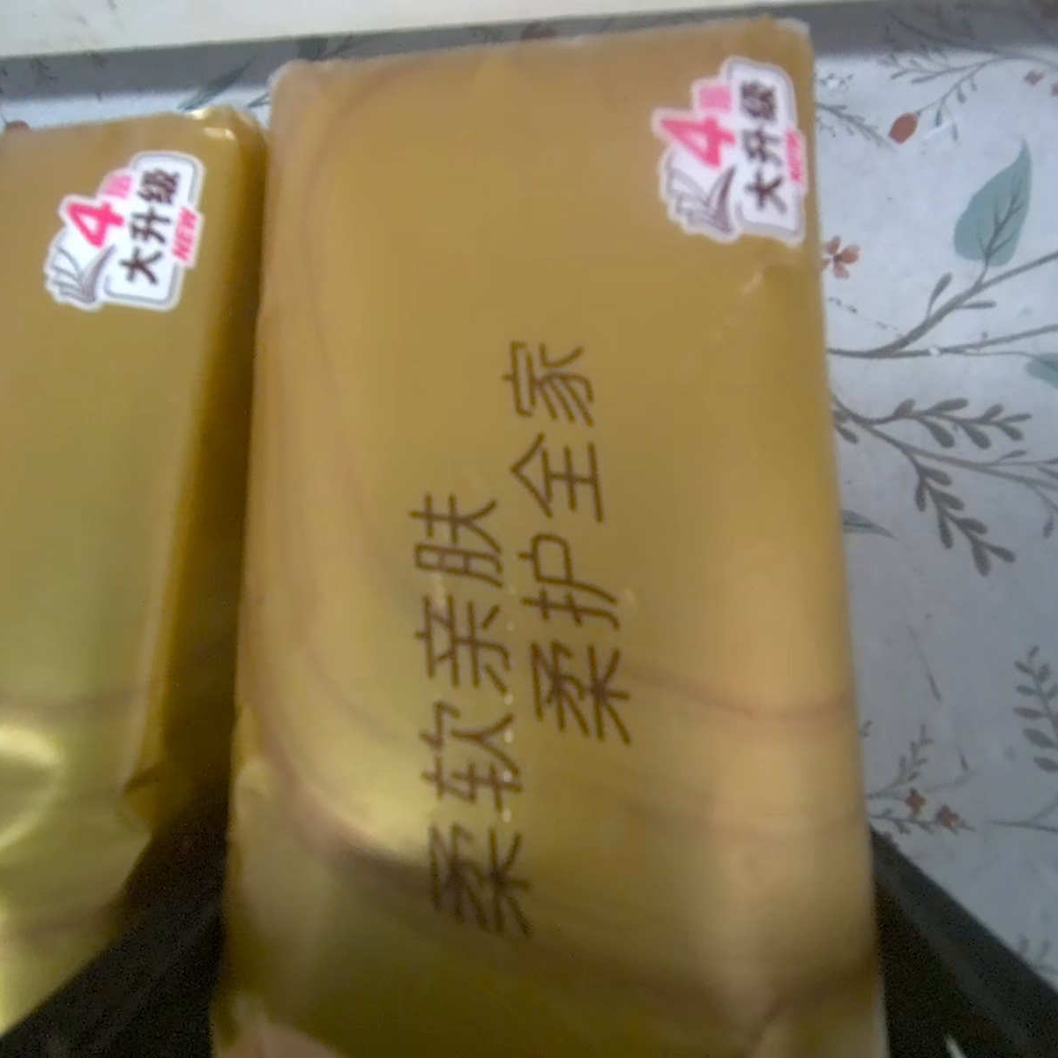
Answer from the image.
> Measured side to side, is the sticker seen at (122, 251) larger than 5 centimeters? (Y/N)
N
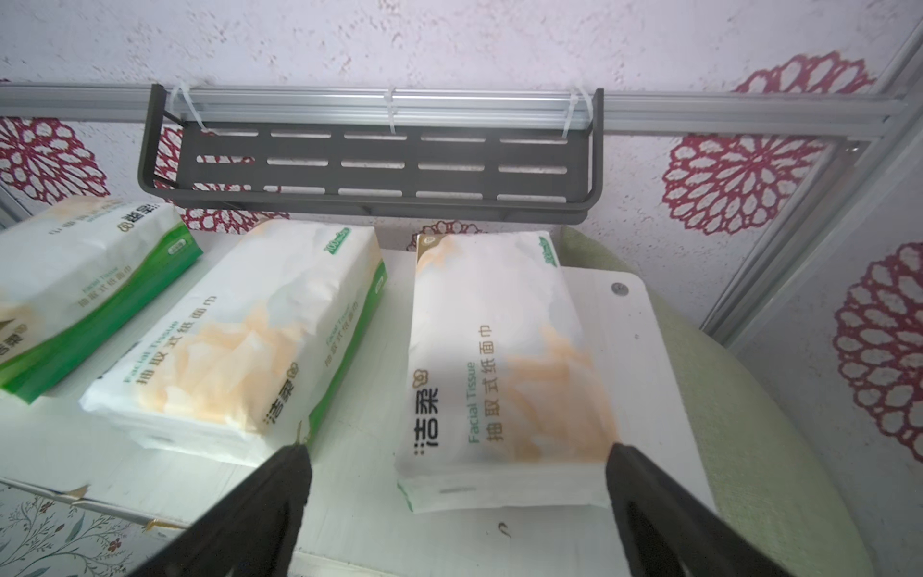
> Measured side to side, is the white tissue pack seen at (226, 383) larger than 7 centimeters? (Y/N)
Y
